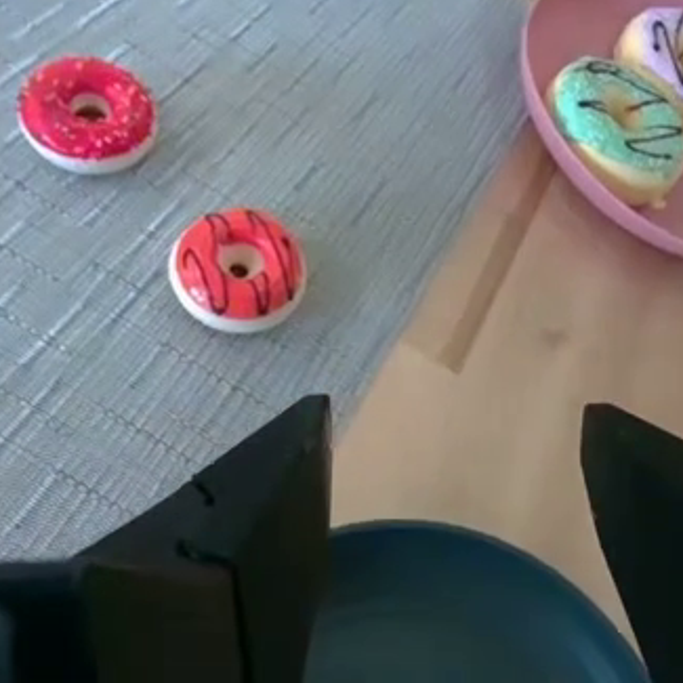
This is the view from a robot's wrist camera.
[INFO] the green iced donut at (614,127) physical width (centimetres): 8
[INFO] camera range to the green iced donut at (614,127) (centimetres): 35
